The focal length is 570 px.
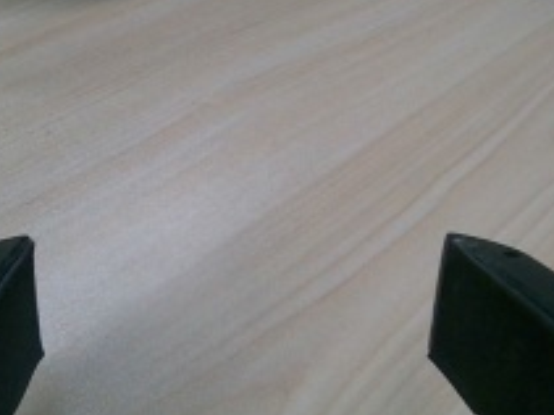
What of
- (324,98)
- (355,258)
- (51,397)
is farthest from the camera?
(324,98)

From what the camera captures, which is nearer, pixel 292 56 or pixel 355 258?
pixel 355 258

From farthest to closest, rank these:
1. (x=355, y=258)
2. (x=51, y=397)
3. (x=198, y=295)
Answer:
1. (x=355, y=258)
2. (x=198, y=295)
3. (x=51, y=397)

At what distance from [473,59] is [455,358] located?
15.8cm

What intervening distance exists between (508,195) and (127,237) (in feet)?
0.407

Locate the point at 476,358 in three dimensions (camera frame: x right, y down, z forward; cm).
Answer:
(3.0, 2.3, 9.3)

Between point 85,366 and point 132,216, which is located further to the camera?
point 132,216

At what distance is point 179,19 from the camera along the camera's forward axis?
188 millimetres

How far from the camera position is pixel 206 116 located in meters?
0.172

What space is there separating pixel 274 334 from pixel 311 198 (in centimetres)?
4.4

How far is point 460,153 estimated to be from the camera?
200mm

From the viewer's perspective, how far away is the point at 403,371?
0.152 meters

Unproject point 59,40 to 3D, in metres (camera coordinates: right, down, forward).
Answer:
(-0.066, -0.051, 0.167)

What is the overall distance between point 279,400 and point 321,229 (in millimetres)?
51

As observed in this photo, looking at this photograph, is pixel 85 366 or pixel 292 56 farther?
pixel 292 56

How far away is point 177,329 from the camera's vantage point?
13.6cm

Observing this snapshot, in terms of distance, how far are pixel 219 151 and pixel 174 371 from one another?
0.217 ft

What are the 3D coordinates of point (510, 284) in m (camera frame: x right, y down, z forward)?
(0.032, 0.011, 0.086)

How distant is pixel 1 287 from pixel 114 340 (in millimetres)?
58

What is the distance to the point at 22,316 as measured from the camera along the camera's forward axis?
0.083 meters

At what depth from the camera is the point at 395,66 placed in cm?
21.1

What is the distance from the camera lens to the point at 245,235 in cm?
15.6

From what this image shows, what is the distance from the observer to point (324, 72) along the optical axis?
0.650ft
